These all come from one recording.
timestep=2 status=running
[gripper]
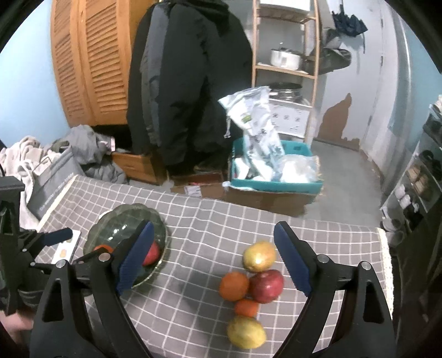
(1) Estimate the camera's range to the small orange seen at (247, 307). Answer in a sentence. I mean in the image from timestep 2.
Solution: I'd say 243 millimetres.
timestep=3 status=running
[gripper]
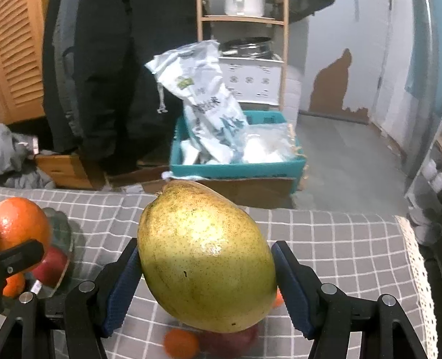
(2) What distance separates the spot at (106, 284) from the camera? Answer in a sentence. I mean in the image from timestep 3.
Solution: I'd say 67 millimetres.
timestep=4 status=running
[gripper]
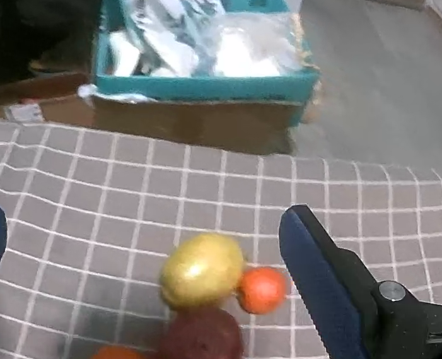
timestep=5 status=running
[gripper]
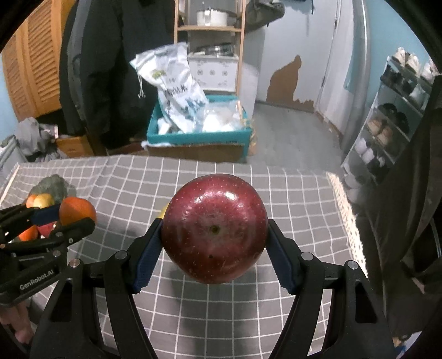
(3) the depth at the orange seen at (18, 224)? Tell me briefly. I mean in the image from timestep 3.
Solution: About 110 millimetres.
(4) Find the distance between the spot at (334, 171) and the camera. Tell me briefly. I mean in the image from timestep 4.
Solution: Somewhere near 442 millimetres.
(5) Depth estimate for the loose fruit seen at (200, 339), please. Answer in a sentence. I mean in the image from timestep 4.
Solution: I'd say 288 millimetres.
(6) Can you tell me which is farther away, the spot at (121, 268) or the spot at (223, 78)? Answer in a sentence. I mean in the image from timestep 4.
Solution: The spot at (223, 78) is deeper.
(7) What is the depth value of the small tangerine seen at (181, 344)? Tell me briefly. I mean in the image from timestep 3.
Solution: About 211 millimetres from the camera.
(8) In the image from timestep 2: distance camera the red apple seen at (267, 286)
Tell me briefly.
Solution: 253 millimetres.
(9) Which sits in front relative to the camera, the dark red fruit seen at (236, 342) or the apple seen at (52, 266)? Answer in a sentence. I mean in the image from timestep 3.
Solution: The dark red fruit is nearer the lens.
